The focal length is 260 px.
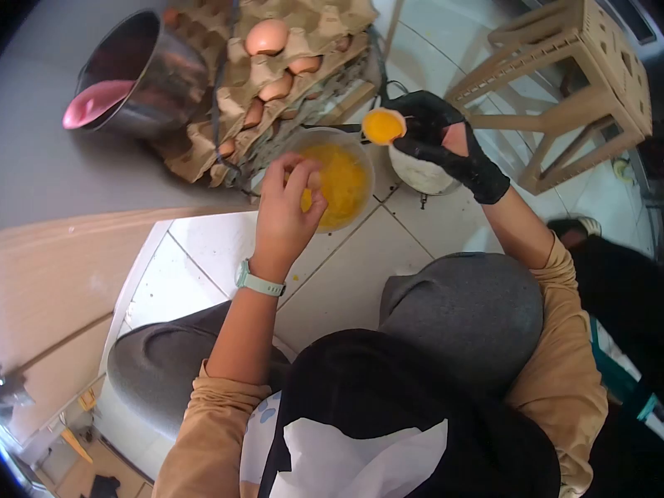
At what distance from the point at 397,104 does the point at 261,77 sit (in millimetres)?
150

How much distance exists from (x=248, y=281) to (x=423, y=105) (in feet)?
0.866

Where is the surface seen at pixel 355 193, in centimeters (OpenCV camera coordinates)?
(4.1, -9.8, 45.0)

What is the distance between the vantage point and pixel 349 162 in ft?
1.476

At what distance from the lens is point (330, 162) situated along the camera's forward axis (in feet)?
1.502

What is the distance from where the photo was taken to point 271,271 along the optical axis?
10.93 inches

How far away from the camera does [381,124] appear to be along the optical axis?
0.235 m

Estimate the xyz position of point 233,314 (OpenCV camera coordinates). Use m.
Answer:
(-0.113, 0.074, 0.274)

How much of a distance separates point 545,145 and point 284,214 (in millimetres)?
491

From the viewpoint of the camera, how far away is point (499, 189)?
0.761 feet

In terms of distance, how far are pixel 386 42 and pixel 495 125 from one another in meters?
0.285

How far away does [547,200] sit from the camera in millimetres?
494

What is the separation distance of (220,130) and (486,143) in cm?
56.6

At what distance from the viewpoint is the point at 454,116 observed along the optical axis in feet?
0.704

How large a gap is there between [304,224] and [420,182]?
0.303 m

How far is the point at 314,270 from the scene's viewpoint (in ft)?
1.816

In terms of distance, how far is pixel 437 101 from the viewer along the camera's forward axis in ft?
0.704

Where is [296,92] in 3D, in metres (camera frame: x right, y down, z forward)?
(-0.045, -0.194, 0.275)
